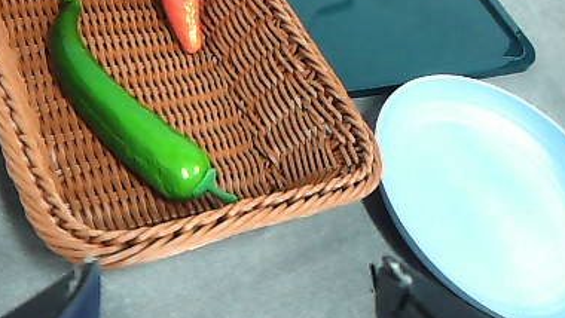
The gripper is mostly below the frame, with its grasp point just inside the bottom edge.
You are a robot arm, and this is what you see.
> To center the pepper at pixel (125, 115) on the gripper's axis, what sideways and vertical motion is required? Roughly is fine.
left: 61 millimeters / down: 37 millimeters
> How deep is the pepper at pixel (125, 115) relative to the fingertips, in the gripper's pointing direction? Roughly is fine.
228 millimeters
